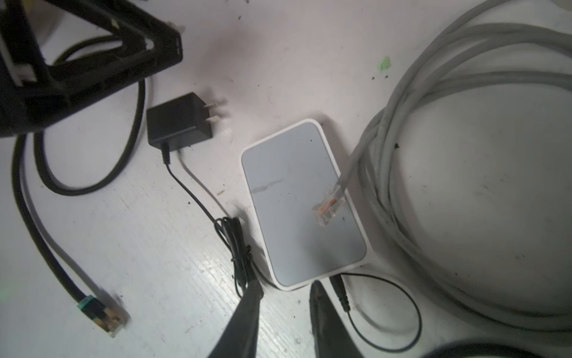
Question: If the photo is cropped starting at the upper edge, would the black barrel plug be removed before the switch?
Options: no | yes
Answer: no

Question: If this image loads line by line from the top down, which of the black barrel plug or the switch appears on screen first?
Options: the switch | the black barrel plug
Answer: the switch

